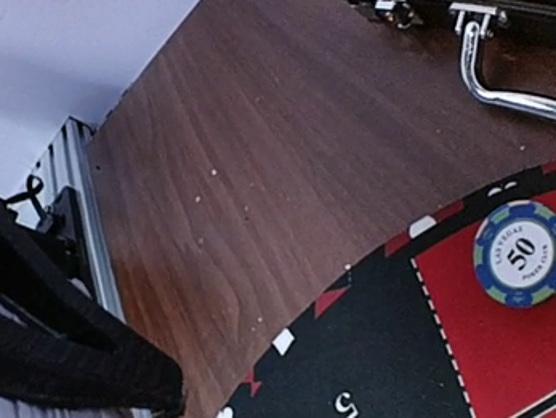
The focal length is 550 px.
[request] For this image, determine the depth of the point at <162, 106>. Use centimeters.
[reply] The camera is separated from the point at <162, 106> by 46.6cm.
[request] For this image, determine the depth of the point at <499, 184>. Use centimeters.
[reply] The camera is separated from the point at <499, 184> by 23.6cm.
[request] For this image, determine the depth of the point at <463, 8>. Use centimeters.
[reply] The camera is separated from the point at <463, 8> by 24.9cm.
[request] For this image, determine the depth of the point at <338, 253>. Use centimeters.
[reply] The camera is separated from the point at <338, 253> by 28.5cm.
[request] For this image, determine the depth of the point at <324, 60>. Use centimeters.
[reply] The camera is separated from the point at <324, 60> by 34.8cm.
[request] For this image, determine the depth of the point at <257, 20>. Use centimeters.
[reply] The camera is separated from the point at <257, 20> by 41.5cm.
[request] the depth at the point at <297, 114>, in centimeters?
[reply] The point at <297, 114> lies at roughly 34.6cm from the camera.
